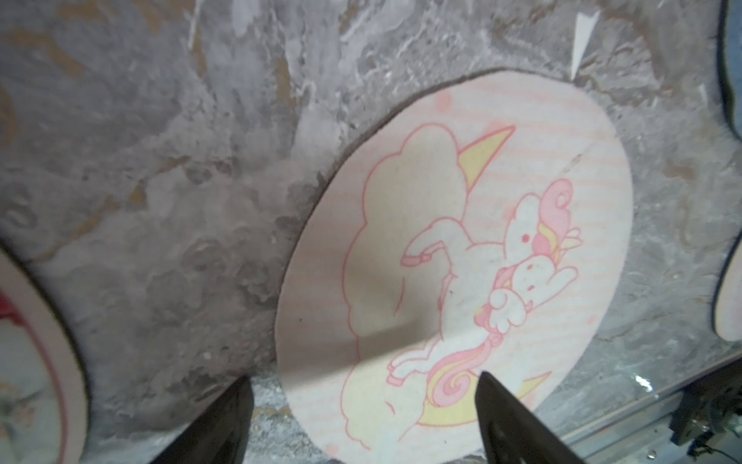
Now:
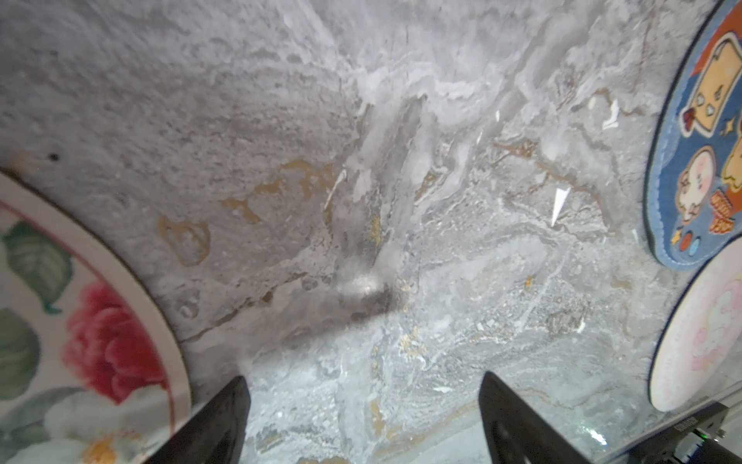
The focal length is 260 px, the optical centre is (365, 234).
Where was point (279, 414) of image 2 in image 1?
[207, 355]
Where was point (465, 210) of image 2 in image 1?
[428, 50]
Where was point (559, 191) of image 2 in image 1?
[581, 19]
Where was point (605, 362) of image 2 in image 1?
[654, 282]
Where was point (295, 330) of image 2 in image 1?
[196, 243]
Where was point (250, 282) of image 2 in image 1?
[101, 172]
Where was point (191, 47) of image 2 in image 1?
out of view
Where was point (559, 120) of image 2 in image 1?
out of view
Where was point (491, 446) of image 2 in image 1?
on the gripper
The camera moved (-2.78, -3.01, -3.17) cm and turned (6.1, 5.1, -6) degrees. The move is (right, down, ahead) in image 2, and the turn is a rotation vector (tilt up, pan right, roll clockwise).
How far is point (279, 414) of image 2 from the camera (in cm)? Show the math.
Same point in image 1: (207, 355)
Lens distortion: small, but non-square pixels can throw off triangulation
Estimated depth ≈ 10.8 cm
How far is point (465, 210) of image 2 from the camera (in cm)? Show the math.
Same point in image 1: (428, 50)
Lens distortion: small, but non-square pixels can throw off triangulation
Estimated depth ≈ 11.4 cm
